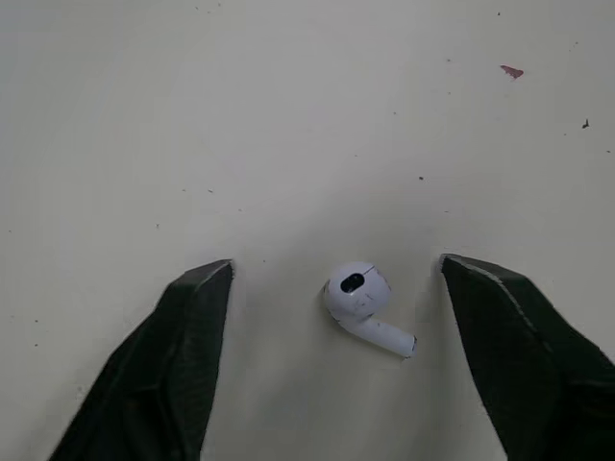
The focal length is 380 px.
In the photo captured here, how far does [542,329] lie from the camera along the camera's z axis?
0.063 metres

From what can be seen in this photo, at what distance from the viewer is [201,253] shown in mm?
105

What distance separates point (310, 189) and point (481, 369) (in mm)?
62

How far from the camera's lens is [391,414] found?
9.7 cm

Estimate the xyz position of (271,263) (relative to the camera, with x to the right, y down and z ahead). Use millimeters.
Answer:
(-10, 9, 104)

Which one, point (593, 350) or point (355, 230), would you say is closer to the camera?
point (593, 350)

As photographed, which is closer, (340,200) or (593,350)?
(593,350)

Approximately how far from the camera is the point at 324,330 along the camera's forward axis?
10.1 cm

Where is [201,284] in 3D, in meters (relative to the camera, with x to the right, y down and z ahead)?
(-0.023, 0.011, 0.081)

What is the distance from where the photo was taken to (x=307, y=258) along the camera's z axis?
0.341ft

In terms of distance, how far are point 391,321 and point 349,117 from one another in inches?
2.34

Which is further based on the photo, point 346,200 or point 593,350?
point 346,200

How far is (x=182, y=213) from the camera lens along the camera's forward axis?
106mm

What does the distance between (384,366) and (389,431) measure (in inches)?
0.65

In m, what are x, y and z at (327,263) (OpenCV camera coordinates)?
(0.005, 0.008, 0.103)

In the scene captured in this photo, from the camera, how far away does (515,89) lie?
112 millimetres

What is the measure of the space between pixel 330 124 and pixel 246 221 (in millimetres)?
37

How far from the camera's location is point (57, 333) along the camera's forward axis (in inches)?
3.96

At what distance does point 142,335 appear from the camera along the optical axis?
0.220 ft

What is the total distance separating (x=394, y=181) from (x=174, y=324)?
0.070m

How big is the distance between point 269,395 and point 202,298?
0.037m
